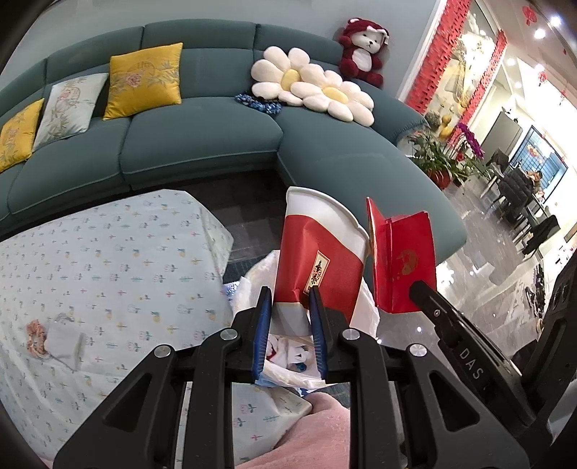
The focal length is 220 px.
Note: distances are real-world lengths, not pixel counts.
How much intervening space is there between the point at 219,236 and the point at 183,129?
1.696 ft

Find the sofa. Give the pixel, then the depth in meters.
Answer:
(202, 140), 0.776 meters

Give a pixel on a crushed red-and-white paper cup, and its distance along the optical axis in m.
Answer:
(321,259), 0.131 m

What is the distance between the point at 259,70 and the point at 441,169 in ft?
5.02

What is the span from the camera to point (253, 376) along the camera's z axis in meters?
0.07

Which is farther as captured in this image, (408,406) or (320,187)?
(320,187)

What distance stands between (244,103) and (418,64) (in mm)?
1334

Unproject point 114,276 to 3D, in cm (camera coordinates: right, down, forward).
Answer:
(-33.0, 8.0, 31.8)

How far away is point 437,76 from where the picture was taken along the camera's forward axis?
1189mm

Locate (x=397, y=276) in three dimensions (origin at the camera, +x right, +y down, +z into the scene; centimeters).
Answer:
(9.3, 3.6, 17.4)

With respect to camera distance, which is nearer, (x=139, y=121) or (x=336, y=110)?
(x=139, y=121)

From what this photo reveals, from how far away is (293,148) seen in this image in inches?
34.41

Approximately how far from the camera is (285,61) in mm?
1079

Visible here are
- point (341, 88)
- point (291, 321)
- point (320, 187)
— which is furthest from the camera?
point (341, 88)

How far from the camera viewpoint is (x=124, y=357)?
241mm

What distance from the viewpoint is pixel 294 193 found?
131mm

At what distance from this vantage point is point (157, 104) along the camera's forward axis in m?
0.82

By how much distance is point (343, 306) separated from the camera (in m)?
0.14

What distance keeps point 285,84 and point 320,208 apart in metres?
1.37
